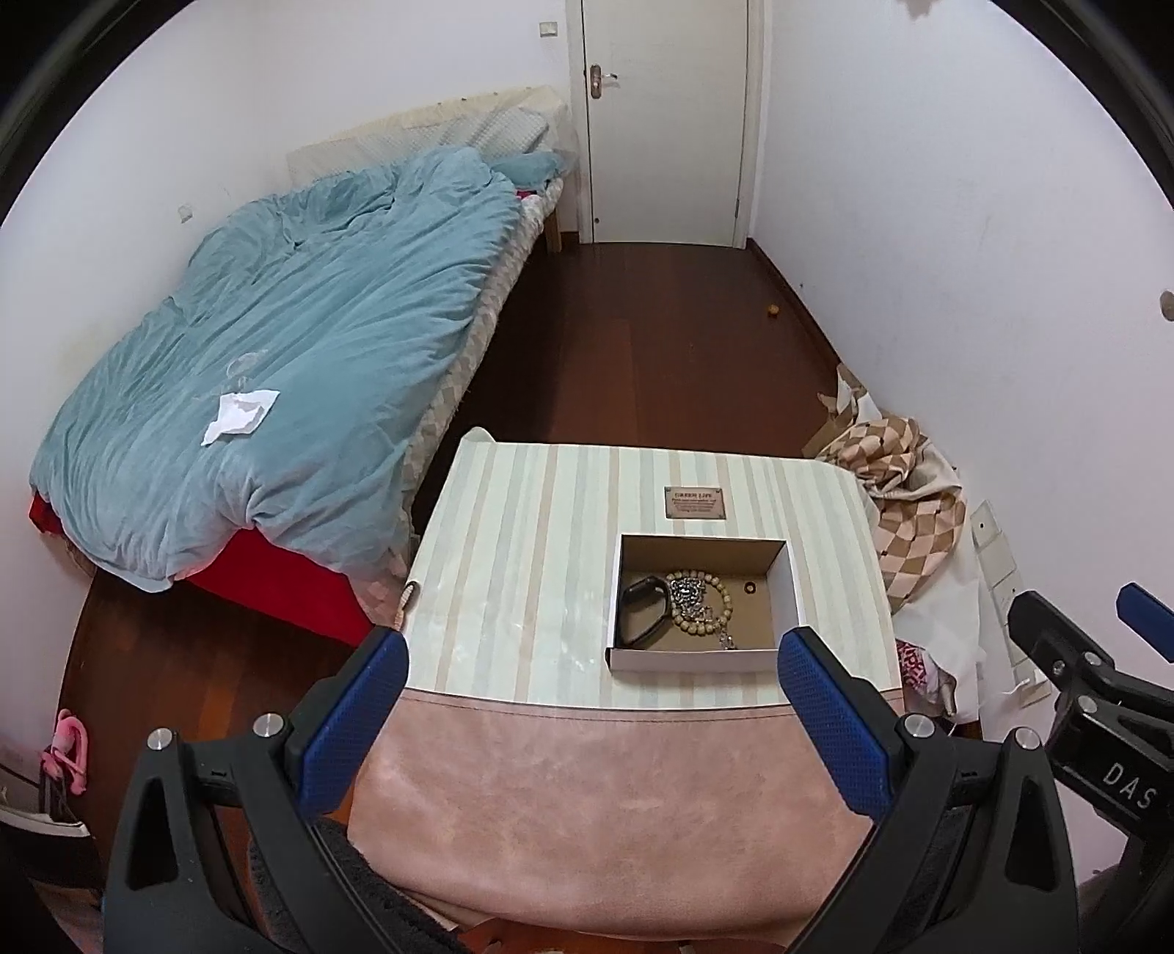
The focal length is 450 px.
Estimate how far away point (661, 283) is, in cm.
186.7
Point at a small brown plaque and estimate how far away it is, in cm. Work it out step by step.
Location: (682, 501)
Edges: (665, 503), (723, 503)
Span in the image = 723 − 665 = 58 px
Actual span ≈ 7.5 cm
Distance from the camera = focal length × actual span / span in the image = 450 × 7.5 / 58 = 58.2 cm
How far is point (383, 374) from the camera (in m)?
0.546
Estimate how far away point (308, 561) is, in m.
0.522
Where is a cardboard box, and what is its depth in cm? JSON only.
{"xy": [764, 614], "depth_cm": 45.4}
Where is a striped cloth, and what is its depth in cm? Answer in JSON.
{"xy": [515, 561], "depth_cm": 51.1}
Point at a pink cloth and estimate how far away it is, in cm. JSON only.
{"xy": [577, 820], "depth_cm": 33.5}
